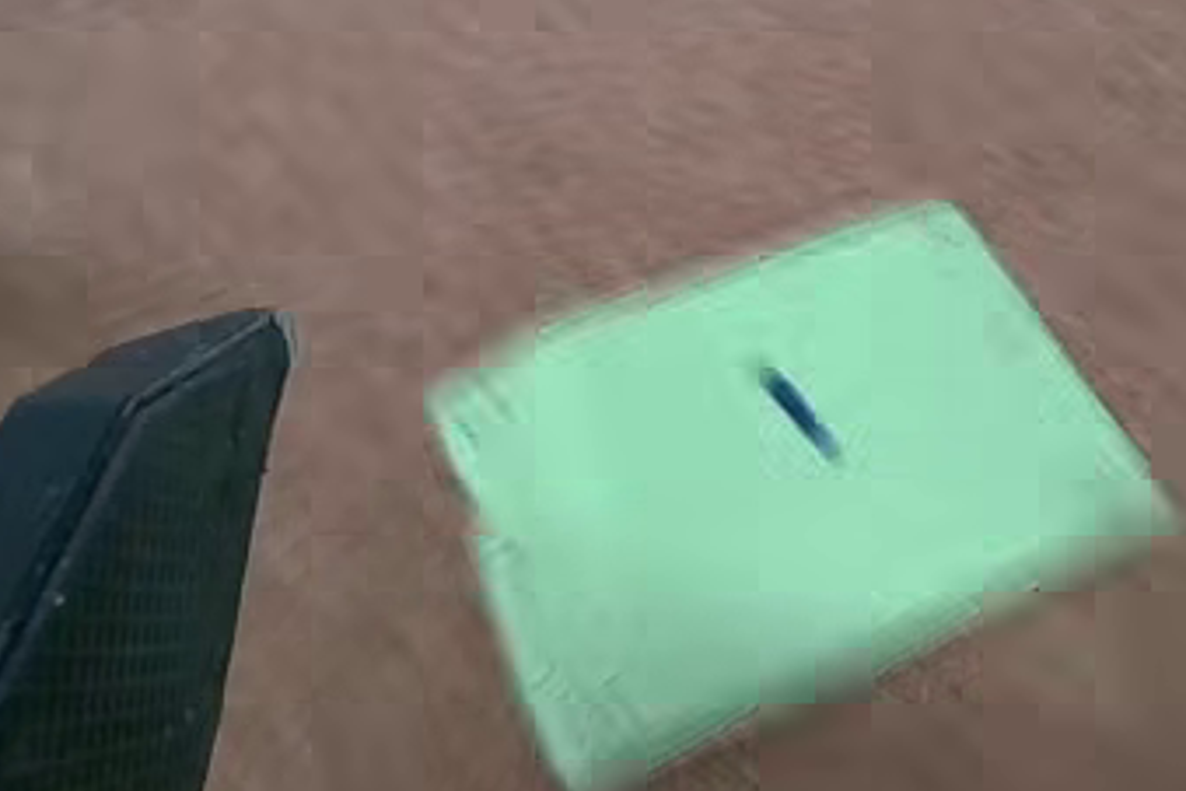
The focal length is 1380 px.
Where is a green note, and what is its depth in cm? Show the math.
Position in the image: (753, 481)
Opposite edges: (492, 600), (1053, 346)
Size in pixels = sqrt((1053 - 492)**2 + (600 - 346)**2) = 616 px
Actual size ~ 7.4 cm
Depth = focal length * actual size / size in pixels = 1380 * 7.4 / 616 = 16.6 cm
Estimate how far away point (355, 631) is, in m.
0.150
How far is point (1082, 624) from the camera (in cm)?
14.8
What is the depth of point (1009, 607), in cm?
14.9
